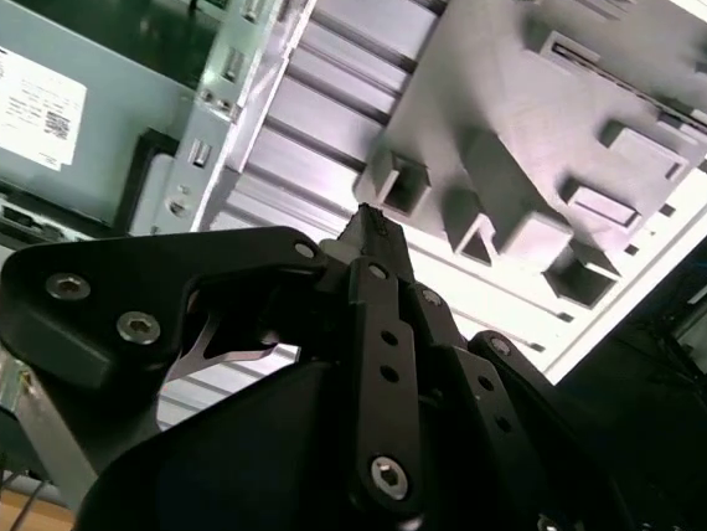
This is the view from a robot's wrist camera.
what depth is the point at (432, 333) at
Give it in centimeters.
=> 11.4 centimeters
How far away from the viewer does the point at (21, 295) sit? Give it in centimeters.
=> 7.0 centimeters
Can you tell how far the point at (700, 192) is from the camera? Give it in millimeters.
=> 383 millimeters
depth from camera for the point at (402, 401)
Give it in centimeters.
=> 8.3 centimeters
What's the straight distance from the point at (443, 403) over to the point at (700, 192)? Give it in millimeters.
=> 387 millimeters
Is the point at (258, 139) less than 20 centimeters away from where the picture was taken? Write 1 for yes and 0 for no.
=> 0
